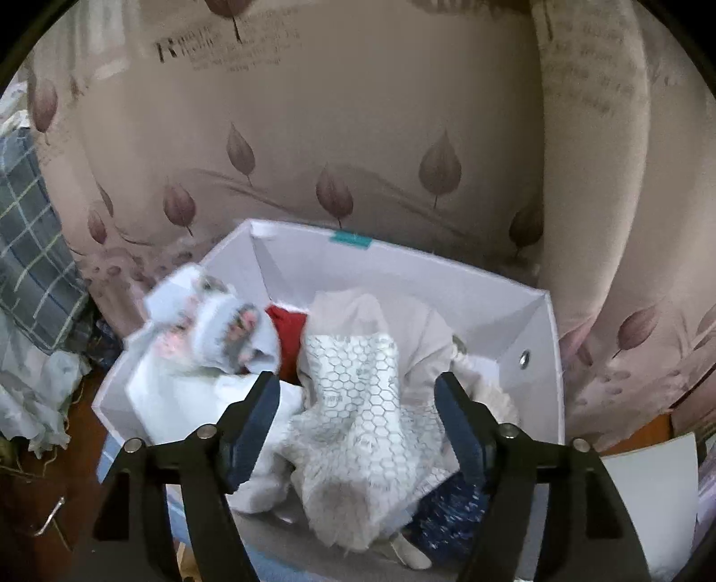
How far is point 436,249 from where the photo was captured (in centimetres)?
40.7

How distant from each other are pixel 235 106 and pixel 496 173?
0.356 meters

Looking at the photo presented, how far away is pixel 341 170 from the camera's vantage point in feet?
1.137

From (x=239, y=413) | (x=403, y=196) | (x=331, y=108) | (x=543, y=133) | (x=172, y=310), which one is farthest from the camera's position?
(x=403, y=196)

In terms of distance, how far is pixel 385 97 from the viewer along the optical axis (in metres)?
0.240

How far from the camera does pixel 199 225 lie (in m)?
0.445

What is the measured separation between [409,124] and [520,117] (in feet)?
0.416

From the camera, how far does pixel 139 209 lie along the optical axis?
1.176 feet

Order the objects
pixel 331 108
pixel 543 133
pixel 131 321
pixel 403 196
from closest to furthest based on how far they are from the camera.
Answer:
1. pixel 543 133
2. pixel 331 108
3. pixel 403 196
4. pixel 131 321

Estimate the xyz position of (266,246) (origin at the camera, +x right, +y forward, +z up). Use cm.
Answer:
(-9.5, 27.3, 5.9)

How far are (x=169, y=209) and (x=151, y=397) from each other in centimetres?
40.1

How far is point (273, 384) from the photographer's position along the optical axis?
3.96 inches

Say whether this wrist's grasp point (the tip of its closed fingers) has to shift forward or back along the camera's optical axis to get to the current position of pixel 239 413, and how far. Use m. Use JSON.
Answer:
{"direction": "back", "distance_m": 0.051}

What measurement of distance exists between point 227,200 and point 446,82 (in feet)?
1.288

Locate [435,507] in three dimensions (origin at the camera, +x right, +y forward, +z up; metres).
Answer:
(0.040, 0.109, -0.105)

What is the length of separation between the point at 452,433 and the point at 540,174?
323 millimetres

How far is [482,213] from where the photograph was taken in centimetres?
33.1

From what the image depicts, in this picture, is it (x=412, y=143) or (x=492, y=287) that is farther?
(x=412, y=143)

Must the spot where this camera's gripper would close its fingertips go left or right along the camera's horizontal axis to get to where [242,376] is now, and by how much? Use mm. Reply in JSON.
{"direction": "left", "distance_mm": 76}

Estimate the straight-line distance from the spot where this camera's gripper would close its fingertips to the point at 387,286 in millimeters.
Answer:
141

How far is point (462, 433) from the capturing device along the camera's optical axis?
0.078m

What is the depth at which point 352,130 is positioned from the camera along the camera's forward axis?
11.39 inches

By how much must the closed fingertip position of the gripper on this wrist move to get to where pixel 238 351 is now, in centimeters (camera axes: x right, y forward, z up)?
(-7.5, 3.0, 0.7)

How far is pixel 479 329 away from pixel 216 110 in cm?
44.5

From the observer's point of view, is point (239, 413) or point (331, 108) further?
point (331, 108)

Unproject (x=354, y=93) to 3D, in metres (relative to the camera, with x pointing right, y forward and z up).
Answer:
(-0.003, 0.246, 0.237)

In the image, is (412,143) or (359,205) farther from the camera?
(359,205)
